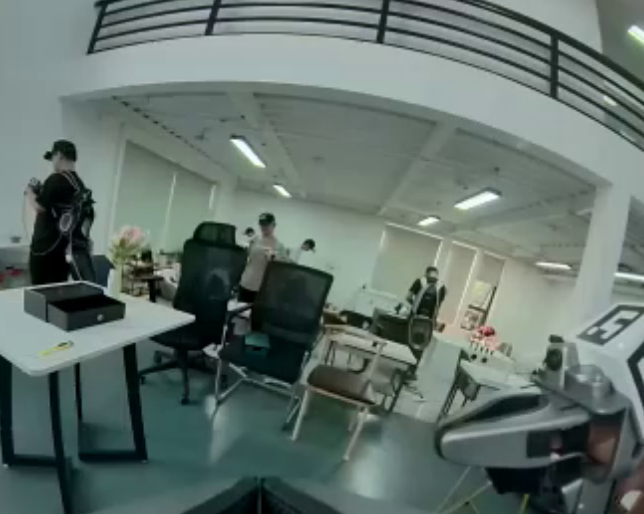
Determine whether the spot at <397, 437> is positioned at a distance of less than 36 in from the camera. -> No
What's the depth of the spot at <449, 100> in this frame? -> 230.3 cm
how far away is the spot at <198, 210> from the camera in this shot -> 604.0 cm
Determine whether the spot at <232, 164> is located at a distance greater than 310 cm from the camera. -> Yes
